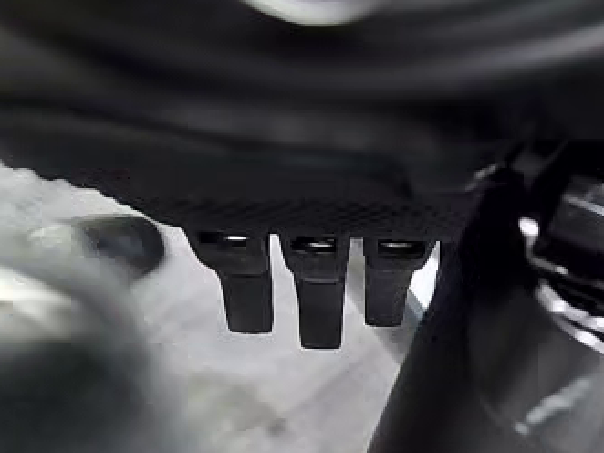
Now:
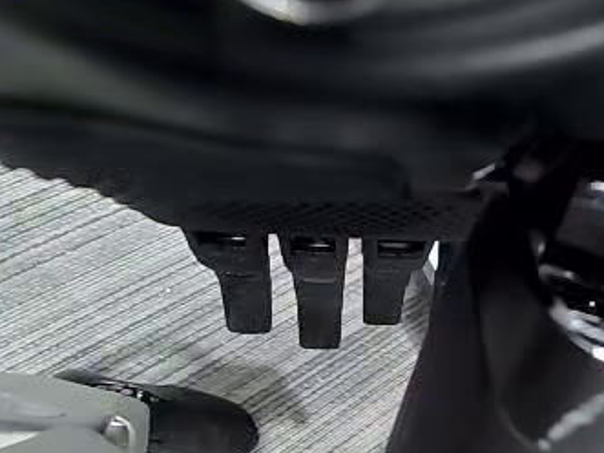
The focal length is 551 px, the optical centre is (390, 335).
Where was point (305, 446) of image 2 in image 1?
out of view
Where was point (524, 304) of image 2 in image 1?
on the gripper
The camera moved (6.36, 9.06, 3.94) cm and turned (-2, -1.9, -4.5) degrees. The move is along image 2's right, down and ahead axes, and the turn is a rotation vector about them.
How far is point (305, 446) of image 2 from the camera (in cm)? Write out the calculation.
In image 1: out of view, so can't triangulate
Depth ≈ 65.0 cm
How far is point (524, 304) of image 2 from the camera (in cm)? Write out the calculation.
In image 1: it moves with the camera, so can't triangulate
Depth ≈ 6.4 cm
